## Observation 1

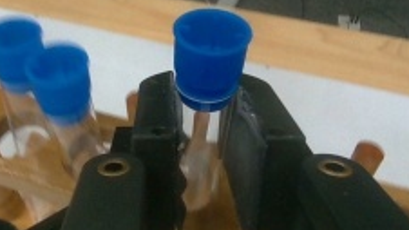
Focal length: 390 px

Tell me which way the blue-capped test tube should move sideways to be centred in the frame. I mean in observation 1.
Right.

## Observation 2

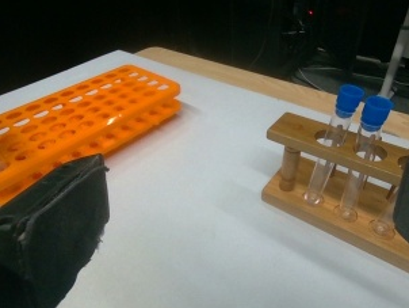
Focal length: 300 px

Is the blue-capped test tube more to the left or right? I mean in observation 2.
Right.

